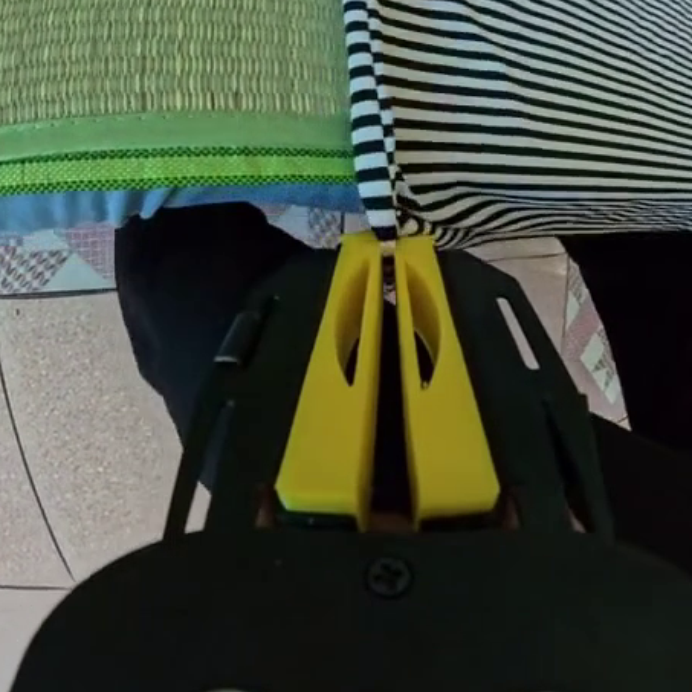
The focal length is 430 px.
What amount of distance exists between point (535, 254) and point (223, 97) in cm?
93.1

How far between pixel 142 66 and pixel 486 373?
16.4 cm

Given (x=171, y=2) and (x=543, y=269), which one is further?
(x=543, y=269)

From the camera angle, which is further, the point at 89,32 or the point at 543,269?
the point at 543,269

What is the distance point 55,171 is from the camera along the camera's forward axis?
0.442 ft

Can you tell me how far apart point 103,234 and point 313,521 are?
2.309ft

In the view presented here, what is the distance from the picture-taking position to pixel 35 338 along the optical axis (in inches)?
24.94

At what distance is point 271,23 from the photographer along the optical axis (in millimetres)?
144

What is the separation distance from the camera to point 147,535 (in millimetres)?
795

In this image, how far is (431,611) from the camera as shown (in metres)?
0.051

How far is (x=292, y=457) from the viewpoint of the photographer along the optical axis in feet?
0.240

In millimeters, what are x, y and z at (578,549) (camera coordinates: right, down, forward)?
(32, 31, 53)

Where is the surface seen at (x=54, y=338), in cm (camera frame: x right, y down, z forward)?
(-49.5, 1.0, 64.1)

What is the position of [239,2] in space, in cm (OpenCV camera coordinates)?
(-4.9, -13.9, 13.7)

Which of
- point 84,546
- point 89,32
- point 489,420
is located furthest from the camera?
point 84,546

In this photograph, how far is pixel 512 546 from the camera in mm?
55

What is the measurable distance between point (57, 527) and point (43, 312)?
18.04 inches

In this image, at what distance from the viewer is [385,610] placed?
51 millimetres

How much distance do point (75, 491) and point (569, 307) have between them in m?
1.199

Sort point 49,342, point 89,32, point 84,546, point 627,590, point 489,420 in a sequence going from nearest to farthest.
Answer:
point 627,590 → point 489,420 → point 89,32 → point 49,342 → point 84,546

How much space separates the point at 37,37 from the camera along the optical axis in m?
0.114

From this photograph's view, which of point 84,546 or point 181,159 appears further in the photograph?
point 84,546

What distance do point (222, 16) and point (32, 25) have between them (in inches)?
3.20
